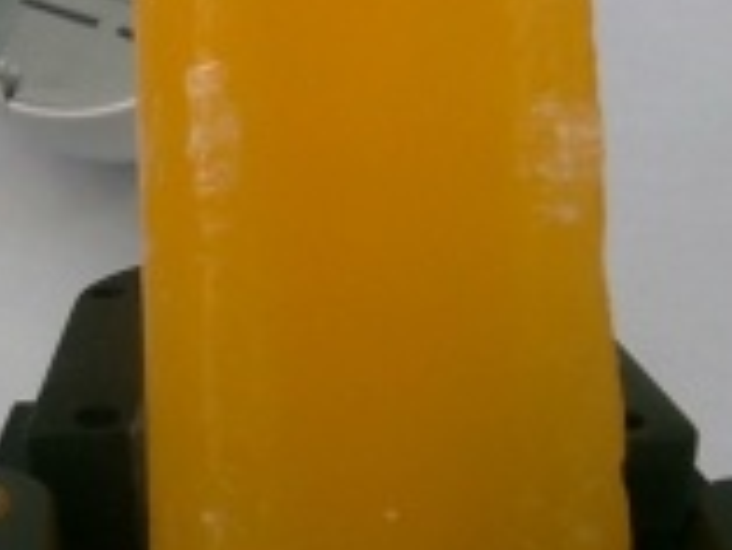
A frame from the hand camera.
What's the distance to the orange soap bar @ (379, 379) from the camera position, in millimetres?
approximately 73 mm
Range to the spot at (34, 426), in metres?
approximately 0.081 m
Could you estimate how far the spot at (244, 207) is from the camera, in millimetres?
approximately 73 mm
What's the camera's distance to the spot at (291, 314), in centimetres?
approximately 7.2 cm
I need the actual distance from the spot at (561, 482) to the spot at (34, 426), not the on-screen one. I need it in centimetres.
approximately 4.2 cm
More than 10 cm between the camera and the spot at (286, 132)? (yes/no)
no
